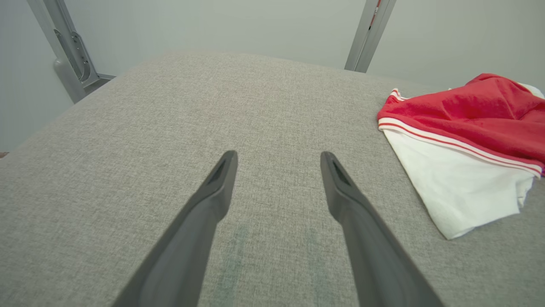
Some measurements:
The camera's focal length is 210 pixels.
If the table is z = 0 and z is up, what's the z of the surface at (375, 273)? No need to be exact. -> Roughly 0.08 meters
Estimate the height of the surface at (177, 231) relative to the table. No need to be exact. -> Roughly 0.08 meters
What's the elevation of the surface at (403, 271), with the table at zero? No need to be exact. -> Roughly 0.08 meters
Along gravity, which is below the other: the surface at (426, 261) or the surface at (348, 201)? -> The surface at (426, 261)
